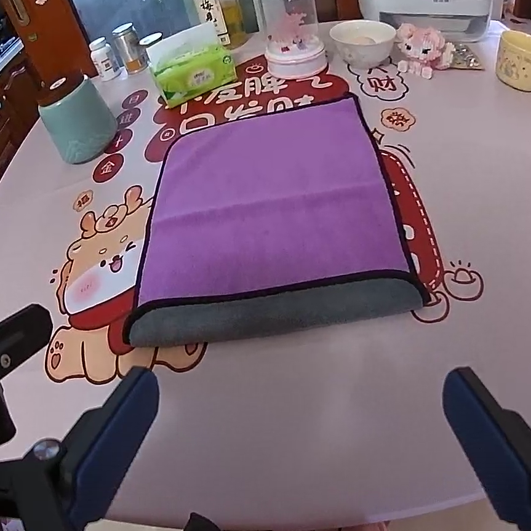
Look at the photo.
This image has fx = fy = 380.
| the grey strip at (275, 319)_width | 38 millimetres. |
